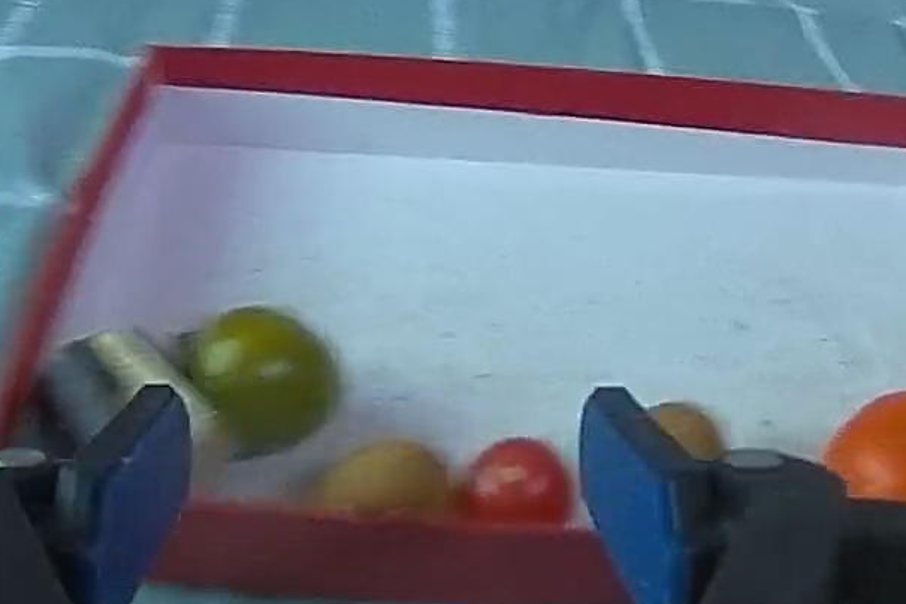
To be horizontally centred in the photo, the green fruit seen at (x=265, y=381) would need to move right.
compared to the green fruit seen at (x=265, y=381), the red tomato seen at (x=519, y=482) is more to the right in this shot.
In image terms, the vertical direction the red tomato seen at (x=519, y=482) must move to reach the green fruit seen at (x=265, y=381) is up.
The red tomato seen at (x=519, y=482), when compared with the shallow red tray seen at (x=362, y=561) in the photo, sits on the right.
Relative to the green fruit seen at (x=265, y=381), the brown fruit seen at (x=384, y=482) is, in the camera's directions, 2.6 cm to the right, 1.5 cm down and 2.3 cm back.
